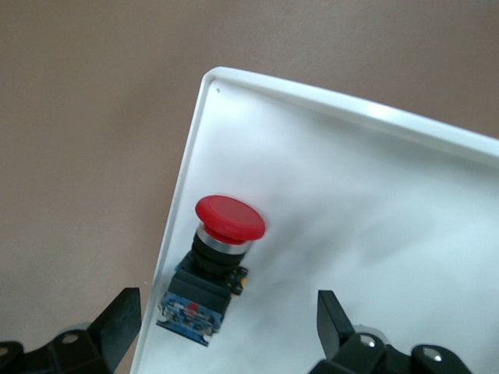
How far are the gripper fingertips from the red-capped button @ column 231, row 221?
1.7 inches.
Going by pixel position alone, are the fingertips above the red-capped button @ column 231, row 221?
No.
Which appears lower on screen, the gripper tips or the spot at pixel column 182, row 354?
The spot at pixel column 182, row 354.
